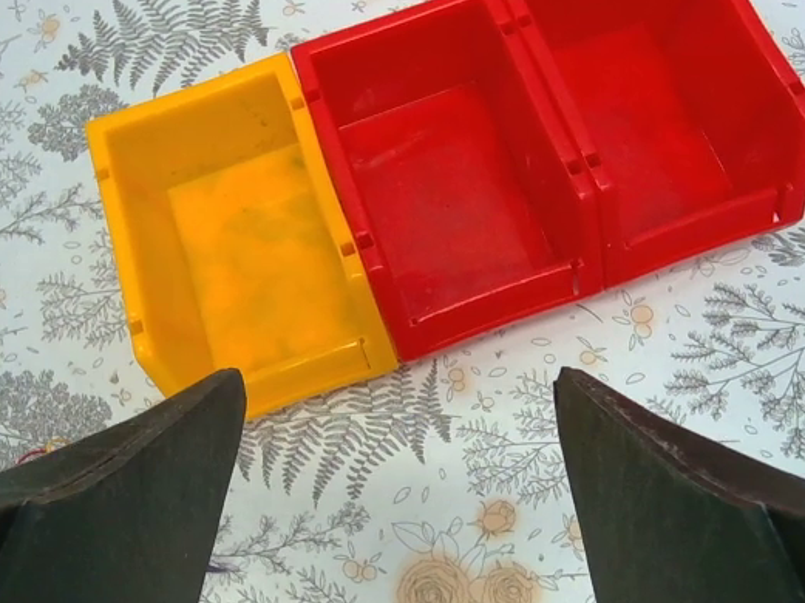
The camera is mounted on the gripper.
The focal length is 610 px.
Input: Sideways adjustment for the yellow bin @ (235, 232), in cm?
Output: Left by 10.8cm.
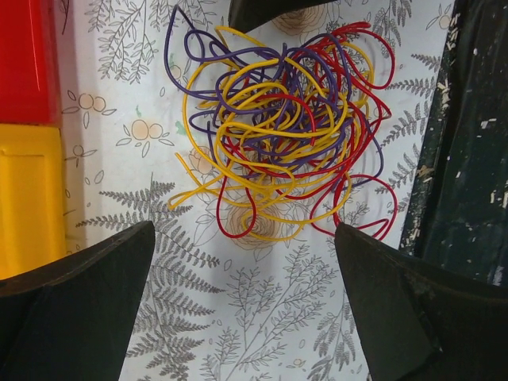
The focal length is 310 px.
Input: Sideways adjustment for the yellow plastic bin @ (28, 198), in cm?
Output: Left by 11.5cm.
